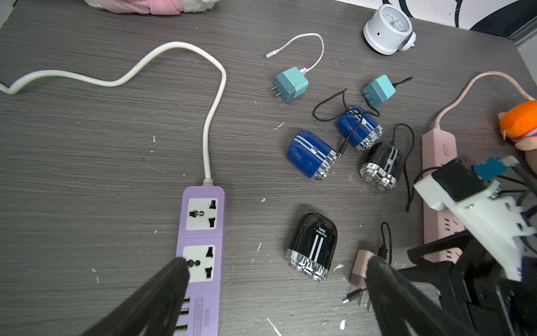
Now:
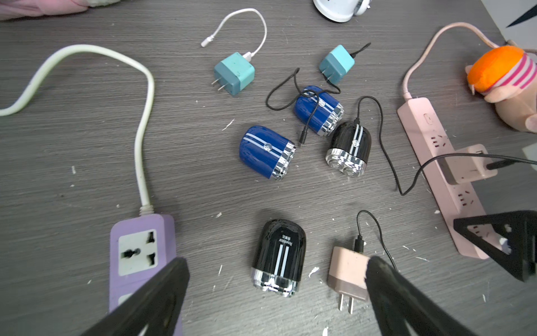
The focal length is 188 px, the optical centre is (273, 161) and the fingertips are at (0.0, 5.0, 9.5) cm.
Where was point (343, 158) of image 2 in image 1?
[377, 173]
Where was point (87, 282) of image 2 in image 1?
[154, 232]
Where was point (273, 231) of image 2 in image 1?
[310, 223]
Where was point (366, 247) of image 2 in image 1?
[387, 257]
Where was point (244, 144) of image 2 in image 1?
[294, 144]
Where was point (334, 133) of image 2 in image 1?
[370, 150]
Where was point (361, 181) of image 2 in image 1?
[389, 197]
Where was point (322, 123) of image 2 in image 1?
[361, 139]
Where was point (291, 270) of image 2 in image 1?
[325, 258]
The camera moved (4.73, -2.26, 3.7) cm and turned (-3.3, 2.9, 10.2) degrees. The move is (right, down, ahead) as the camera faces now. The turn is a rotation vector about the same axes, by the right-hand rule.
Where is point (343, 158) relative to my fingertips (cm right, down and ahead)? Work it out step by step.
Match in image 1: (377, 173)
Lens distortion: small
Without the rotation = (377, 173) rotated by (3.3, -2.9, -10.2) degrees = (365, 145)
Parallax in x = 365 - 343 = 22 px
Pixels from centre = 365 - 273 = 92 px
Depth = (focal length * move right - pixels from centre * move ahead) / parallax = (188 * 4.73 - 92 * 3.7) / 22 = (889.24 - 340.4) / 22 = 548.84 / 22 = 24.9 cm
Right of the camera = (x - centre x) * depth / focal length = (343 - 273) * 24.9 / 188 = 9.3 cm
Down from the camera = (y - centre y) * depth / focal length = (158 - 161) * 24.9 / 188 = -0.4 cm
From the fingertips = (right, down, depth) - fingertips = (9.3, -0.4, 24.9) - (0.0, 5.0, 9.5) = (9.3, -5.4, 15.4) cm
Is that point where the fingertips would close? no
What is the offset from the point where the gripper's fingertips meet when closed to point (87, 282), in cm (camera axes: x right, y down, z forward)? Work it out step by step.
Match in image 1: (154, 232)
Lens distortion: small
Without the rotation = (154, 232) rotated by (3.3, -2.9, -10.2) degrees = (157, 243)
Parallax in x = 157 - 87 = 70 px
Pixels from centre = 157 - 273 = -116 px
Depth = (focal length * move right - pixels from centre * move ahead) / parallax = (188 * 4.73 - (-116) * 3.7) / 70 = (889.24 - (-429.2)) / 70 = 1318.44 / 70 = 18.8 cm
Right of the camera: about -18.6 cm
Down from the camera: about 11.3 cm
From the fingertips = (right, down, depth) - fingertips = (-18.6, 11.3, 18.8) - (0.0, 5.0, 9.5) = (-18.6, 6.3, 9.3) cm
Is that point where the fingertips would close? no
